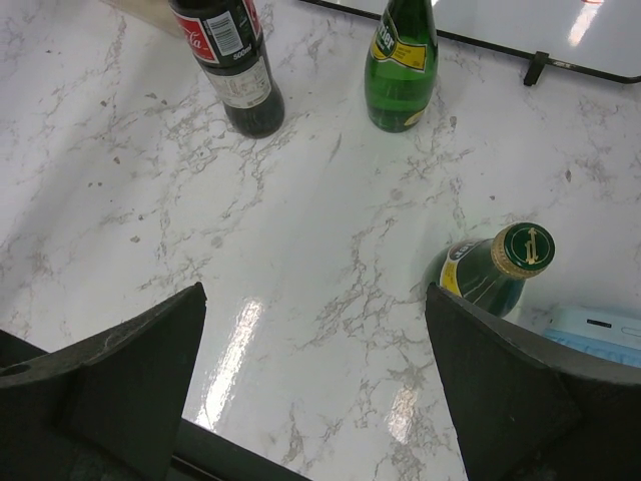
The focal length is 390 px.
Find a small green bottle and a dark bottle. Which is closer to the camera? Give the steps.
Small green bottle: pixel (402, 62), depth ≈ 32.9 cm
Dark bottle: pixel (223, 32), depth ≈ 29.6 cm
Compare the depths: 29.6 < 32.9
Answer: dark bottle
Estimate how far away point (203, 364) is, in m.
0.379
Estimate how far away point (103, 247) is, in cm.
42.6
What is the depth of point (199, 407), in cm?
36.8
